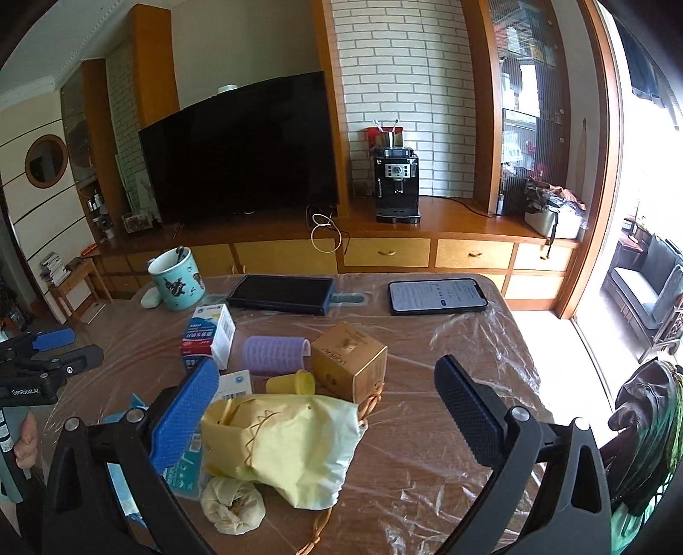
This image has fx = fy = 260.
Can you see whether the surface at (x=398, y=263) or the yellow cup at pixel (x=292, y=382) is farther from the camera? Reply in plain English. -> The surface at (x=398, y=263).
Find the real distance, not the image one, between the lit phone at pixel (x=437, y=296) and the lilac roller at pixel (x=275, y=354). Reply in plain English. -> Best guess: 9.2in.
Range to the counter at pixel (x=427, y=448)? Reply in plain English. -> It's 7.7in away.
Depth comparison between the surface at (x=481, y=94) and the gold box at pixel (x=350, y=363): which is farther? Reply in plain English. -> The surface at (x=481, y=94) is the farther one.
For this image, determine the depth of the surface at (x=461, y=156). Reply in plain English. -> Around 53.9in.
Between the lilac roller at pixel (x=275, y=354) and the surface at (x=216, y=119), which is nearer the lens? Reply in plain English. -> The lilac roller at pixel (x=275, y=354) is nearer the lens.
Say whether the pale wadded tissue at pixel (x=232, y=503) is located less than 10in from the camera that shot this. (yes/no) -> yes
